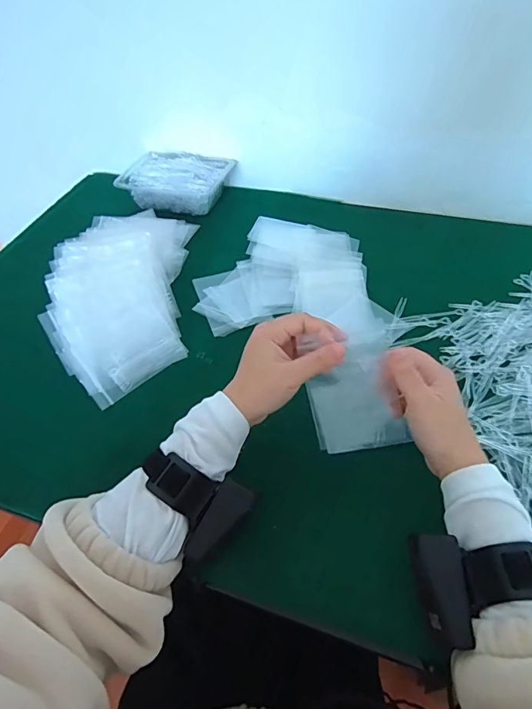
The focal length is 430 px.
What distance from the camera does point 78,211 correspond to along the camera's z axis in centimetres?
79.1

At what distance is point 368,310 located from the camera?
21.63 inches

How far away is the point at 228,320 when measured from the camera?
55.6 cm

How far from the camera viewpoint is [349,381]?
478 mm

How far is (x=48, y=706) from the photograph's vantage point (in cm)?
26.2

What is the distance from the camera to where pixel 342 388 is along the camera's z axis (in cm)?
47.2

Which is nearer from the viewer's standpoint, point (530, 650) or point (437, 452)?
point (530, 650)

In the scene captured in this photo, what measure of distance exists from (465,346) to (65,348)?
461 millimetres

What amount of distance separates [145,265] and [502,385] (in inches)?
17.24

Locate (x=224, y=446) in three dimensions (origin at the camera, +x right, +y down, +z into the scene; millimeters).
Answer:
(-36, 78, 370)

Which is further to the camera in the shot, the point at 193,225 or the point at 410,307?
the point at 193,225

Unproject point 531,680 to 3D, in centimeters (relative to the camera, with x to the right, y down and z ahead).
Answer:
(15.7, 19.3, 26.1)

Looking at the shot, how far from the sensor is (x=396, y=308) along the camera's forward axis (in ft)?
1.821

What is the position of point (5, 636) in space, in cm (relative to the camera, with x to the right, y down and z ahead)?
(-16.4, 17.7, 27.5)

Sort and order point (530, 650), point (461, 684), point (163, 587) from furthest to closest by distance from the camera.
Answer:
point (163, 587) → point (461, 684) → point (530, 650)

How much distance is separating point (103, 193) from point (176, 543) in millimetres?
699

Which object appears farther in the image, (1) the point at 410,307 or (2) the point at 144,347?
(1) the point at 410,307

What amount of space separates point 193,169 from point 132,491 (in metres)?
0.554

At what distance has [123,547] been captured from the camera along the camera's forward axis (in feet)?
1.058

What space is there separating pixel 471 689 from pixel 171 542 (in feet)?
0.753

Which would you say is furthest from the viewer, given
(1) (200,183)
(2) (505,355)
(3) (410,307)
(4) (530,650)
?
(1) (200,183)

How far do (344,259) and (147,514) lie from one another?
16.56 inches

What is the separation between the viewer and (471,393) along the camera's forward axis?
468mm
